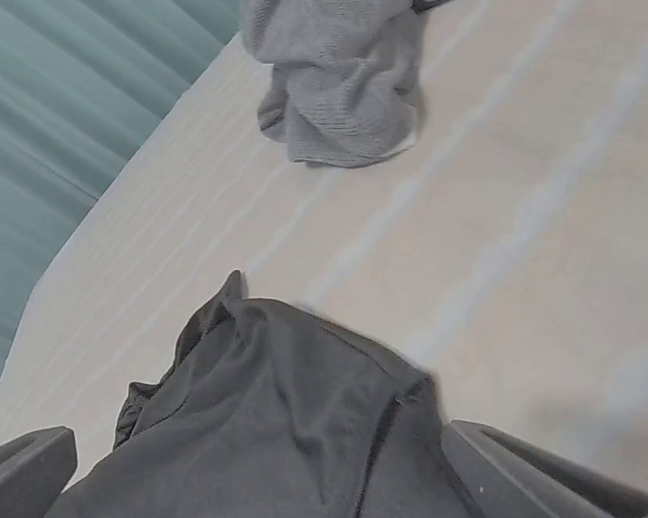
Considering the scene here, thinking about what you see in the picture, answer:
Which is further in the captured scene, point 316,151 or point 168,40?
point 168,40

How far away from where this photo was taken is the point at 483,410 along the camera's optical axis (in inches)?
5.92

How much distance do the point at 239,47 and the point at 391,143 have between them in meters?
0.766

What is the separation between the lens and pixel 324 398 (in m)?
0.184

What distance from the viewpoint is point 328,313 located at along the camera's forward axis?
0.752ft

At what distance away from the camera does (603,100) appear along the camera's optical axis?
0.177m

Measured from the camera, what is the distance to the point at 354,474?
0.501 feet

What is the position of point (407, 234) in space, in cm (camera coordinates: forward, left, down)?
(22.3, -4.6, -1.3)

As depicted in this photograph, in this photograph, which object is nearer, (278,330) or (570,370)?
(570,370)

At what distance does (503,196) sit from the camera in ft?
0.634

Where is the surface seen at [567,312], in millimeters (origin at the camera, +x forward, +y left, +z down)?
(148, -94, 21)

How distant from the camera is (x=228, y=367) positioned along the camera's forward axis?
23.4cm

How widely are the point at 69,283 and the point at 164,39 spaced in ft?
3.014

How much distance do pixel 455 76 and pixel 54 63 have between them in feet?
4.670

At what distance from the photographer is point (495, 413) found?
0.481 feet

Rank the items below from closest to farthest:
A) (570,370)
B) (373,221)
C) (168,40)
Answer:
(570,370) < (373,221) < (168,40)

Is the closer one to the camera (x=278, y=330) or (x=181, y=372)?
(x=278, y=330)

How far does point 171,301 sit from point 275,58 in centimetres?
24.2

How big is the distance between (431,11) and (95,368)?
1.701 feet

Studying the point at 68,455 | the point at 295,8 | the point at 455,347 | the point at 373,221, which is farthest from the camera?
the point at 295,8

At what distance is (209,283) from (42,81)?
133.6 centimetres

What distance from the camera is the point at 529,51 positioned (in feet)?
0.746

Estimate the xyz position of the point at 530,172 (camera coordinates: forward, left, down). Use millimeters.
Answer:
(189, -102, -41)
